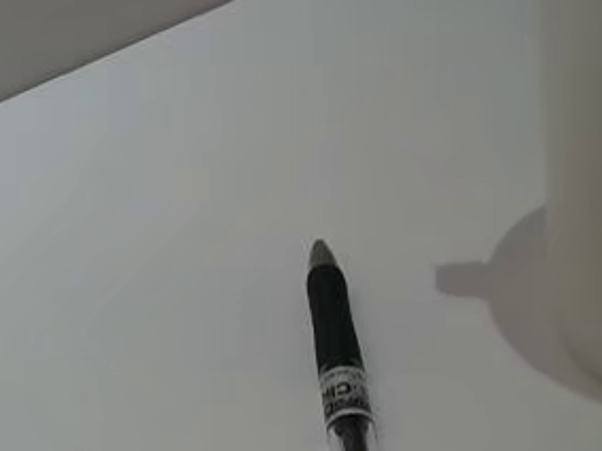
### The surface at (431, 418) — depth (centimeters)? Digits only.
21.7

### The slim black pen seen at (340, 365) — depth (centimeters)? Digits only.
22.1

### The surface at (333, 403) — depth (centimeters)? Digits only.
21.2

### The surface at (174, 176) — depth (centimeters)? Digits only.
31.1

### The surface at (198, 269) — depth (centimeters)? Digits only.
27.3

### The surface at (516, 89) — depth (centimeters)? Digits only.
33.3

